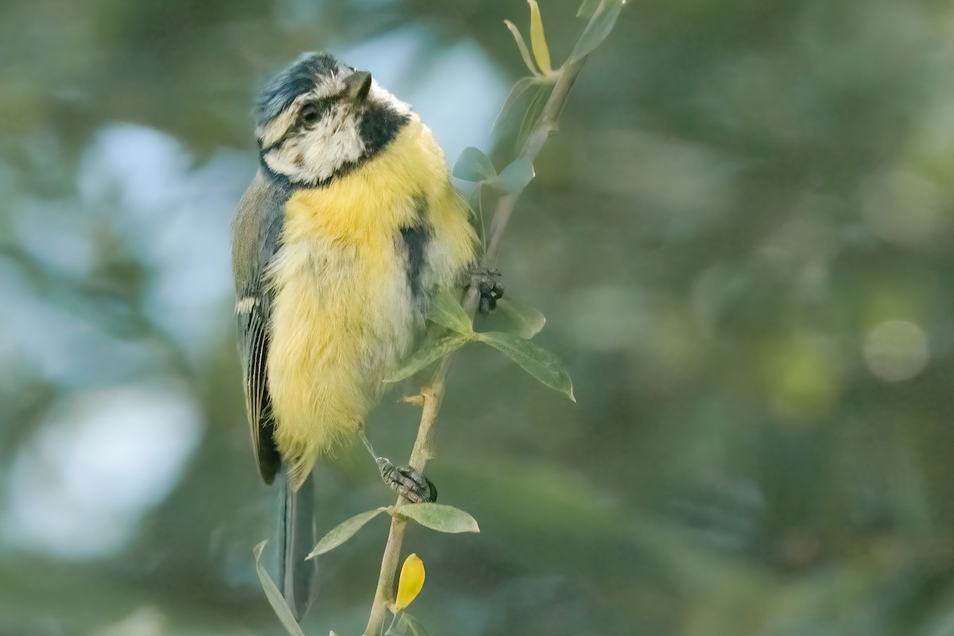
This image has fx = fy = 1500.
How long is the bird at x=335, y=277 in actual size? Tell me briefly. Answer: 4.3 in.
How far away does the bird at x=335, y=277 sit from the point where this was shot? Tell me briefly. Answer: It's roughly 11.3 in from the lens.
How wide is the bird at x=335, y=277 from the gripper's point of view? Tell me briefly. Answer: Something like 2.1 in.
